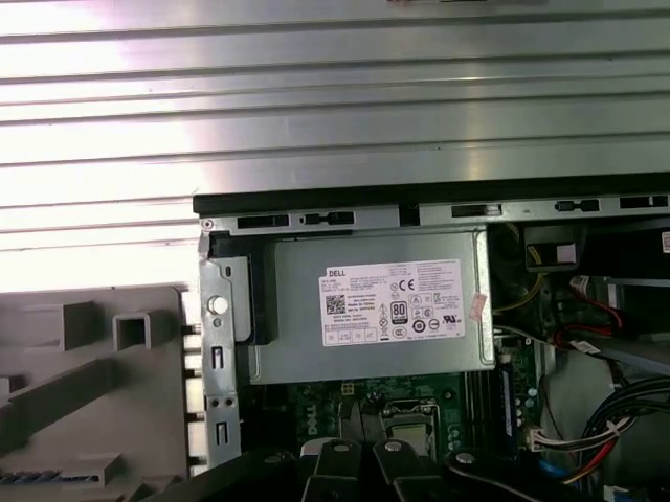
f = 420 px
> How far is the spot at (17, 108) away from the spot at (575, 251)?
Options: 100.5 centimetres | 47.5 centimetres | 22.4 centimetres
47.5 centimetres
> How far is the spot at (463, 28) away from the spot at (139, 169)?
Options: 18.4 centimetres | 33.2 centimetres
33.2 centimetres
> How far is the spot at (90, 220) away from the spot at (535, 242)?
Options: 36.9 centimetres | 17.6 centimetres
36.9 centimetres
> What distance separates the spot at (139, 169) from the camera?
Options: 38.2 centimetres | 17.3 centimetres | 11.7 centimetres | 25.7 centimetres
38.2 centimetres
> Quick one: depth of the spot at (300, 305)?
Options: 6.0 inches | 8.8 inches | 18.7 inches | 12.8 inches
8.8 inches
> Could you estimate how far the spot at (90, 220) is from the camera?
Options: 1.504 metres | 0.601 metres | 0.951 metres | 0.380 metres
0.380 metres
